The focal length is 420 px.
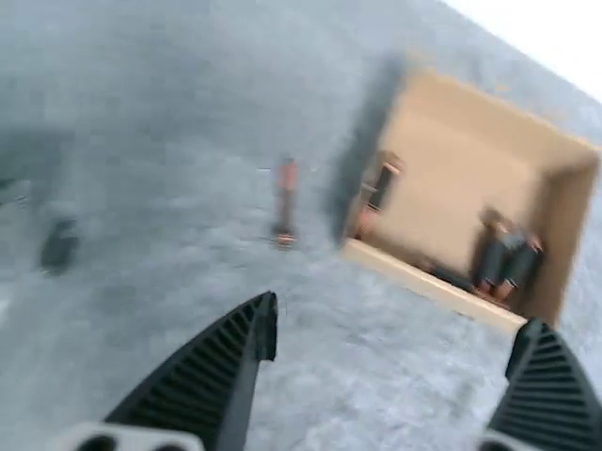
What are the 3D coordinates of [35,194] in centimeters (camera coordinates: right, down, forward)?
(-20.6, -2.3, 31.8)

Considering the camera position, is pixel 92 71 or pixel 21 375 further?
pixel 92 71

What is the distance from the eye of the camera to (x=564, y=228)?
0.32 m

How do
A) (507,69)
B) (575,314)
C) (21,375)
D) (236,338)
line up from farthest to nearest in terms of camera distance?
1. (507,69)
2. (575,314)
3. (21,375)
4. (236,338)

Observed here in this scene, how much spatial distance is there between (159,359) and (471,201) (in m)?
0.27

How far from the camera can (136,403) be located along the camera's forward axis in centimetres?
8.2

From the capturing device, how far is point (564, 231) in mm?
317

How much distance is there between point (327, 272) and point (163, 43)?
233 mm

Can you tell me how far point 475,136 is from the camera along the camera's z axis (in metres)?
0.36

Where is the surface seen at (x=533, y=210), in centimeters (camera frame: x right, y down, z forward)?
(18.5, -1.3, 35.5)

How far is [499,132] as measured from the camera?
1.136 ft

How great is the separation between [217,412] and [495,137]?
33.8 cm

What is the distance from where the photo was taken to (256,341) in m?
0.11

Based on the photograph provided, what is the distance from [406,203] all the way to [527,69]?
178 millimetres

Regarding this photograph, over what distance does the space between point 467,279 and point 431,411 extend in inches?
4.05

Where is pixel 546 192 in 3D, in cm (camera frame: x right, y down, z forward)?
(19.8, -2.9, 36.0)

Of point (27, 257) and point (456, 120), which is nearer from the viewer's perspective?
point (27, 257)

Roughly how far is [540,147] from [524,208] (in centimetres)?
5.1

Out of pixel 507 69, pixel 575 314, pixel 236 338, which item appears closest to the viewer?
pixel 236 338

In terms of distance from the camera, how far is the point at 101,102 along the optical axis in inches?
13.30

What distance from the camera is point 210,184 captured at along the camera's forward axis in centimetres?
33.3

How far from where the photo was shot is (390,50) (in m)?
0.38

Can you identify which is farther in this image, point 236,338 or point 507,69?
point 507,69
